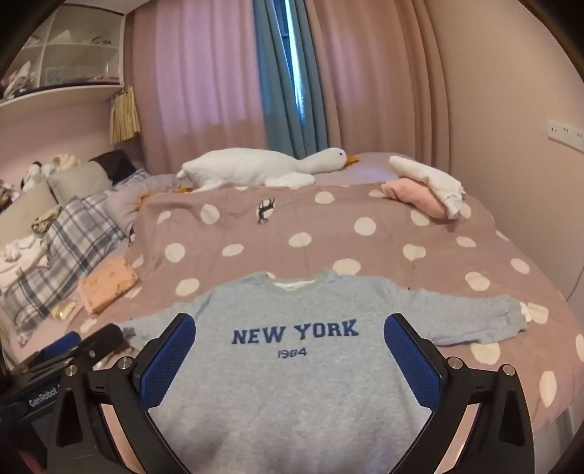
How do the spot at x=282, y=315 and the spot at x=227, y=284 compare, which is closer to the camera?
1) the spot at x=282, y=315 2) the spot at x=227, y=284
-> 1
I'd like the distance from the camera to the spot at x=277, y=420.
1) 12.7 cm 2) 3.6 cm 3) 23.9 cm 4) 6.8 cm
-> 3
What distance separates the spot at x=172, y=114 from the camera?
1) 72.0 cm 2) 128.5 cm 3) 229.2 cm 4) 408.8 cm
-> 2
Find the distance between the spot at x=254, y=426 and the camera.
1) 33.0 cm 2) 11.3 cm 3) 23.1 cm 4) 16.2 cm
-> 3
